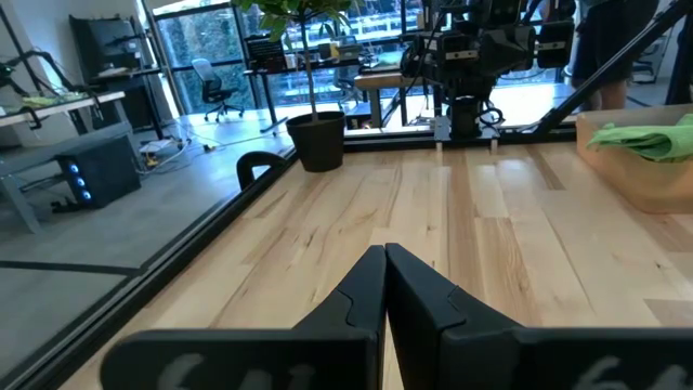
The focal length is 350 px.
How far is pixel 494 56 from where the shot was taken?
496 millimetres

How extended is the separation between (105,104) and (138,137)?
89.7 centimetres

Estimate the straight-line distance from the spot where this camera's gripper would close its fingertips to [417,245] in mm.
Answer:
328

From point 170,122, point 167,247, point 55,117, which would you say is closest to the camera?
point 167,247

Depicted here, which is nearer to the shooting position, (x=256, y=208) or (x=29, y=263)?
(x=256, y=208)

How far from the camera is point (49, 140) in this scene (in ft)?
10.550

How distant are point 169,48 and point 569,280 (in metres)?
5.379

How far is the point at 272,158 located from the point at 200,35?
464.0 cm

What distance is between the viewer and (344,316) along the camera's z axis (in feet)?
0.205

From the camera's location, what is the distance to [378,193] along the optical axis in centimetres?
57.6

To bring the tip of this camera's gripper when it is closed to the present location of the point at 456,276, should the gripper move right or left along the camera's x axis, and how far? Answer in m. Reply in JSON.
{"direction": "right", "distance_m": 0.102}

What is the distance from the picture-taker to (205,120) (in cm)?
510.3

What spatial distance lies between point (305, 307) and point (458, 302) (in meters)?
0.307

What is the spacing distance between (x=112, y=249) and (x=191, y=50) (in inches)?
128.07

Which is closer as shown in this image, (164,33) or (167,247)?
(167,247)

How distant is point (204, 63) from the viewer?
4.581 m

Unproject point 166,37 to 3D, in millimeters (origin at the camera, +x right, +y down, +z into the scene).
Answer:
(-2383, -2097, 4514)

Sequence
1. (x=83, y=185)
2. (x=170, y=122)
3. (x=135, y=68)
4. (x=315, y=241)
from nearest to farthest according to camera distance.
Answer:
(x=315, y=241)
(x=83, y=185)
(x=135, y=68)
(x=170, y=122)

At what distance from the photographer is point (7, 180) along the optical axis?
2583 mm

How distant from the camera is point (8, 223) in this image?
2.945 m

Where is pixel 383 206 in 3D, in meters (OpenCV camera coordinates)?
(0.052, 0.011, 0.532)

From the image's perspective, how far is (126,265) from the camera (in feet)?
6.940

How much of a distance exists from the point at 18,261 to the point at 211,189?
135.5 cm

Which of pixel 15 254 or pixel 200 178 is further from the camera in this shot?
pixel 200 178

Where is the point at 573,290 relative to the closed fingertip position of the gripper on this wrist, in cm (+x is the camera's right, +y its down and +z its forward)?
(19.9, 6.7, 21.6)

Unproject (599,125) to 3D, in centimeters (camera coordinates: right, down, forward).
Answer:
(42.0, -12.4, 58.4)

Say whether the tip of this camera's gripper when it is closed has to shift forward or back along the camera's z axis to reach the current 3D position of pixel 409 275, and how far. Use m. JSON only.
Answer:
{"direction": "back", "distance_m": 0.028}
